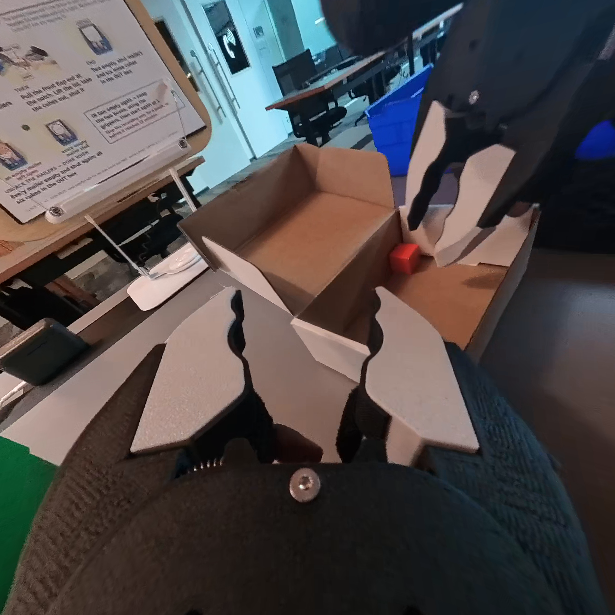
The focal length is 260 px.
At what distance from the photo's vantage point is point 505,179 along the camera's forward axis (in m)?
0.132

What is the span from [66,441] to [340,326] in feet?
0.989

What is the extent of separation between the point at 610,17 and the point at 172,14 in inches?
214.27

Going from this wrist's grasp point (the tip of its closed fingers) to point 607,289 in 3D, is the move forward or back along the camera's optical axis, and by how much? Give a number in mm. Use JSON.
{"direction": "forward", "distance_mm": 31}

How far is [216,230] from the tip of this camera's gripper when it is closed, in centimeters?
14.0

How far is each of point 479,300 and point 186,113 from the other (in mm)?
479

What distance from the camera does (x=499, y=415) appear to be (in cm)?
6.6

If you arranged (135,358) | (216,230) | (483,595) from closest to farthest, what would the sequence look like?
(483,595) → (216,230) → (135,358)

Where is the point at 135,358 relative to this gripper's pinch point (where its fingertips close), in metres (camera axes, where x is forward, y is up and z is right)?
(0.181, -0.073, -0.215)

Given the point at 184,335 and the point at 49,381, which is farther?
the point at 49,381

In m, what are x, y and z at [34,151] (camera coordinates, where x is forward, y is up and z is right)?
(0.317, 0.191, -0.336)

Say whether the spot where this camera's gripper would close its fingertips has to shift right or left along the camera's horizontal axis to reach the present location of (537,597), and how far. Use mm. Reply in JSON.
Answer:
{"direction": "right", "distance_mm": 34}

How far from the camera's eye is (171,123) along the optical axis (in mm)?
390

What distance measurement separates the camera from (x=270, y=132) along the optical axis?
4863mm

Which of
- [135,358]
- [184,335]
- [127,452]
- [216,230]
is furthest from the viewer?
[135,358]

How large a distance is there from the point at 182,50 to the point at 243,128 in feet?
3.936

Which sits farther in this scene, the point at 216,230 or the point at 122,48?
the point at 122,48

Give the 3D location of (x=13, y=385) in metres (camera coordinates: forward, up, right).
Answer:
(0.387, -0.118, -0.441)

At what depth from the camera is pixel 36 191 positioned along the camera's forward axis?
1.053 feet

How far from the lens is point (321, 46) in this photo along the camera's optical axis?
4.511 metres

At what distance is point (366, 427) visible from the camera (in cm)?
7.5

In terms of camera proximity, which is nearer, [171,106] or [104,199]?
[104,199]

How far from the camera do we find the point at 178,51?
3.600 metres

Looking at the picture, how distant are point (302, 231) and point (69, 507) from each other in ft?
0.770

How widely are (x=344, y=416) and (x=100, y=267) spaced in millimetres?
4371

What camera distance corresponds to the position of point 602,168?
0.219m

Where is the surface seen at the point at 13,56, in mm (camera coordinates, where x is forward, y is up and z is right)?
(298, 291, -340)
